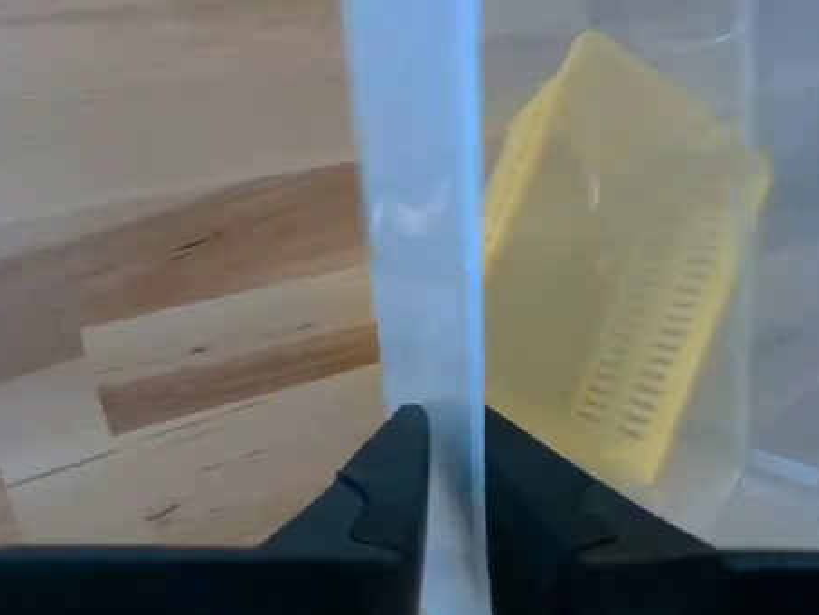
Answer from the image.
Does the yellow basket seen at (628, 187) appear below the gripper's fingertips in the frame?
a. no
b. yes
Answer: a. no
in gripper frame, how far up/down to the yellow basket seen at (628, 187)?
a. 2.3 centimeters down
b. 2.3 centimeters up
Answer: b. 2.3 centimeters up
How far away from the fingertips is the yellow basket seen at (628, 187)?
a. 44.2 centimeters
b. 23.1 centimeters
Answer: b. 23.1 centimeters
